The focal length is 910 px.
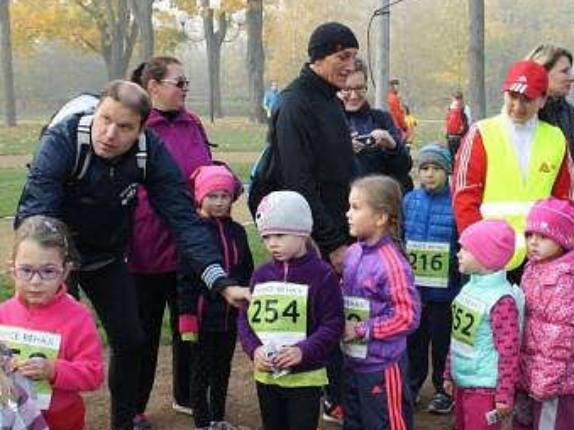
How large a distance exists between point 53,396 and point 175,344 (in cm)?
170

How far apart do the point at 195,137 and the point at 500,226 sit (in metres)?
1.89

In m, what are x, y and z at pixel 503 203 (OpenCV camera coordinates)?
(1.08, -0.06, 4.53)

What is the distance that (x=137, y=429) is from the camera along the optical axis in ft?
15.9

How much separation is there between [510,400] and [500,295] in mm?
443

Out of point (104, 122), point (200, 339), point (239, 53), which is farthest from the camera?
point (239, 53)

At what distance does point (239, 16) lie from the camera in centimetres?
4073

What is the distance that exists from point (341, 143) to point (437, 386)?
1.80 m

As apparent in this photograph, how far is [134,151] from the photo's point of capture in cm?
395

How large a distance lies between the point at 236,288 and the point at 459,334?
1025 mm

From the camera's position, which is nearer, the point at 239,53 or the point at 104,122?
the point at 104,122

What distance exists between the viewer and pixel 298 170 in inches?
165

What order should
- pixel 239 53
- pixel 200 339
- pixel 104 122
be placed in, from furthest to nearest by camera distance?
pixel 239 53 > pixel 200 339 > pixel 104 122

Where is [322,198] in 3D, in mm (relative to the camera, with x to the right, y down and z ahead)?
(174, -79, 4433)

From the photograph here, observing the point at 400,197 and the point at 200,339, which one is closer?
the point at 400,197

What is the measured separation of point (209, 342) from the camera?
4.71 m

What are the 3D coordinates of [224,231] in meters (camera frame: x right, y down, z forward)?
(-0.32, 0.08, 4.68)

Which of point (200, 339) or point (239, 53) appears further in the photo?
point (239, 53)

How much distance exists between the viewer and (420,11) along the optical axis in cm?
5202

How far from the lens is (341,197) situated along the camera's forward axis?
4.46 metres

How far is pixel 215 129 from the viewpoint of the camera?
31471 mm

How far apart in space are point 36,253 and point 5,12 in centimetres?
3067

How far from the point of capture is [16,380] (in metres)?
2.42
